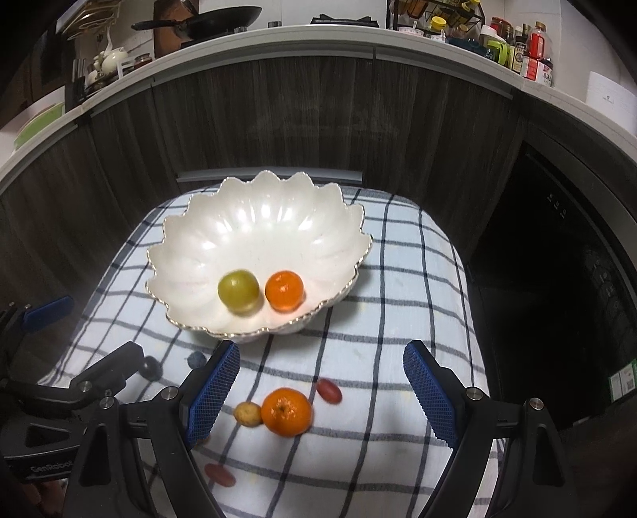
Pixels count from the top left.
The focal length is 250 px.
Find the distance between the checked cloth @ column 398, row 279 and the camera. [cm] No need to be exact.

32 cm.

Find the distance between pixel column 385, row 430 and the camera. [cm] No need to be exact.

20 cm.

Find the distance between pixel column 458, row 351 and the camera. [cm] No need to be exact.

24 cm.

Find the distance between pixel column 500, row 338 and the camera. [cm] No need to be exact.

52 cm.

